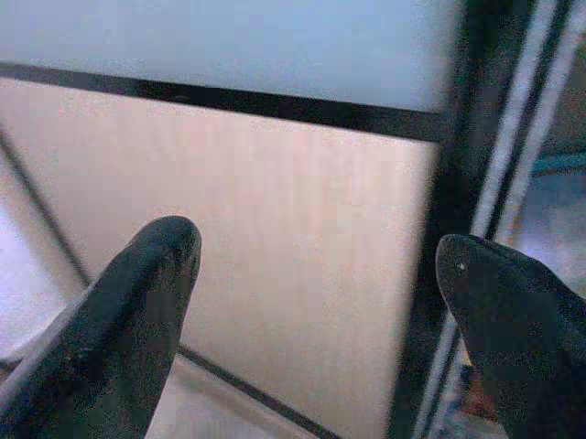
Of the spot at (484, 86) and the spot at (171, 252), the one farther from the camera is the spot at (484, 86).
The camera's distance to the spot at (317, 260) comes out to thirty-eight centimetres.
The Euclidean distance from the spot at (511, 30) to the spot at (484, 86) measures three centimetres.
